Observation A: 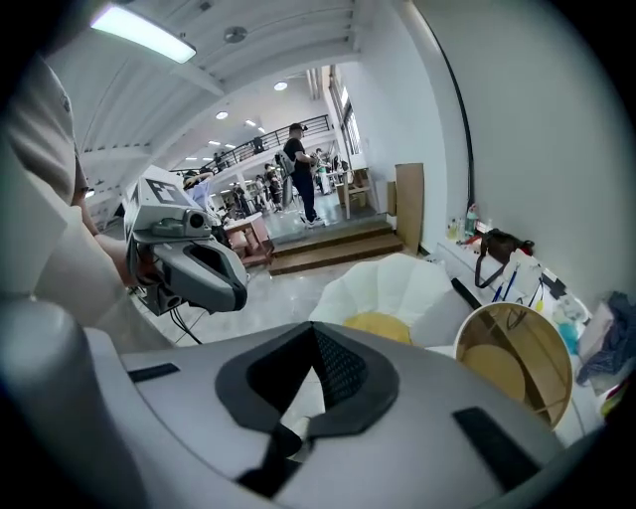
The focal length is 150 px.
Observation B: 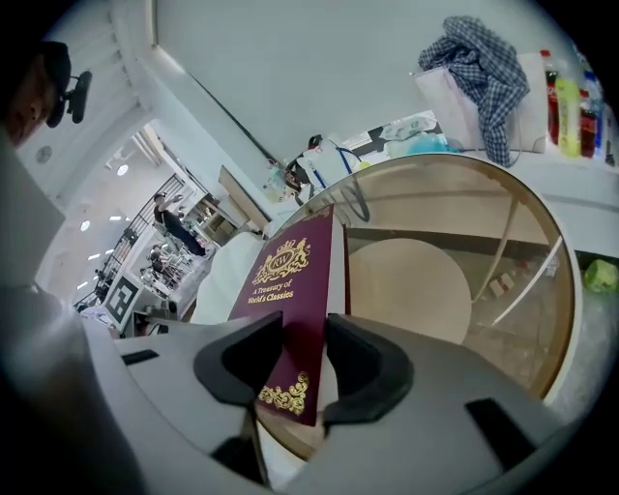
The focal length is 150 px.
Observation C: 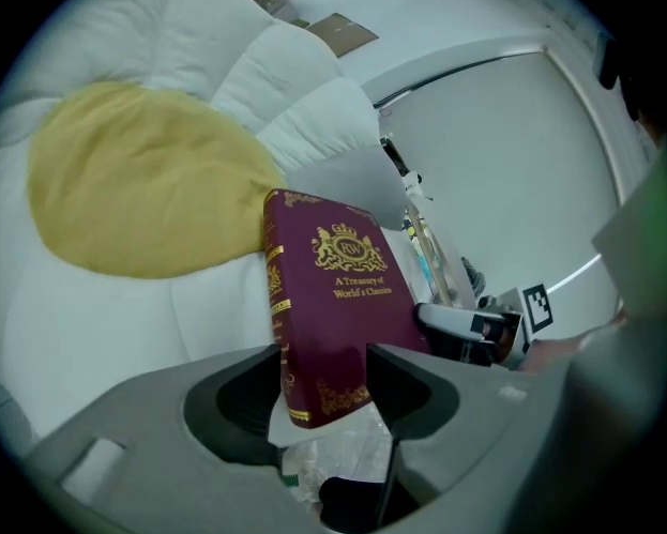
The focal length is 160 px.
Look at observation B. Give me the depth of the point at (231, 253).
73.5 cm from the camera.
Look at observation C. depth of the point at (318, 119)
The camera is 31.4 cm from the point at (318, 119).
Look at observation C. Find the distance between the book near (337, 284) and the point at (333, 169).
roughly 31.6 cm
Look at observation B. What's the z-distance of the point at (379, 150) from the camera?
It's roughly 58.7 cm from the lens.
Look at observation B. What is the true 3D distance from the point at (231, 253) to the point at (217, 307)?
I get 36.8 cm.
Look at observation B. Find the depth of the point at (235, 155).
Roughly 104.3 cm from the viewpoint.
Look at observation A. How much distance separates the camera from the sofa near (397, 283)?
Close to 86.1 cm.
